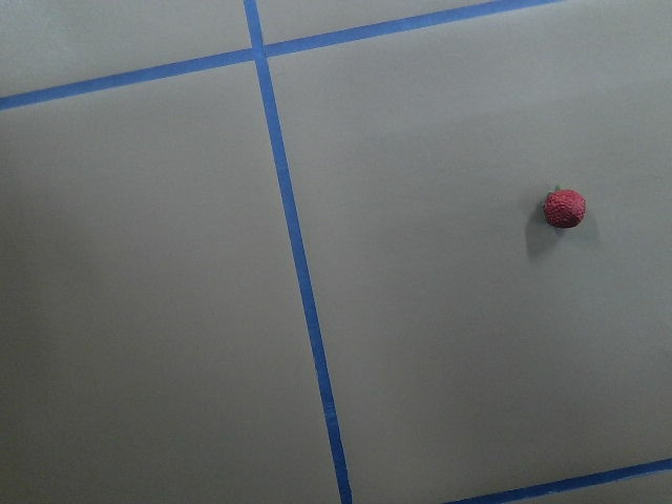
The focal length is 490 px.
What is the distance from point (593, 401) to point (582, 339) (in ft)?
0.173

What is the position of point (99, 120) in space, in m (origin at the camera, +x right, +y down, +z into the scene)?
(-0.189, -0.107, 0.389)

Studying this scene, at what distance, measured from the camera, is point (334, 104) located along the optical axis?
1.275 ft

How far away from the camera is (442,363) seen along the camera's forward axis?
399 mm

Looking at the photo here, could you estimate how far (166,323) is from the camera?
396 millimetres

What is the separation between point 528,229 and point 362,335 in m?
0.159

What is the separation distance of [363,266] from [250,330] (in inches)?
4.16

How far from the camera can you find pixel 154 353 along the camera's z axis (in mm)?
397

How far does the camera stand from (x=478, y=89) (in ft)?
1.276

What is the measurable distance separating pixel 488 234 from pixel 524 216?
0.032 meters

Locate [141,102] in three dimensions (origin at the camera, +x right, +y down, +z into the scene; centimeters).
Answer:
(-15.5, -12.1, 38.8)

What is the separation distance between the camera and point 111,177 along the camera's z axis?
15.39 inches

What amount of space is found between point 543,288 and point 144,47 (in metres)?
0.373

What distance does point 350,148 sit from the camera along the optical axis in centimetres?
39.0

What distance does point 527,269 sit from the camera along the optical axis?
1.299 ft

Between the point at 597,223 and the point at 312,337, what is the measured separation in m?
0.249

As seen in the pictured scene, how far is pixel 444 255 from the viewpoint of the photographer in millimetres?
395

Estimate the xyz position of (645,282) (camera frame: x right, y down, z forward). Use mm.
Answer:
(252, 23, 397)
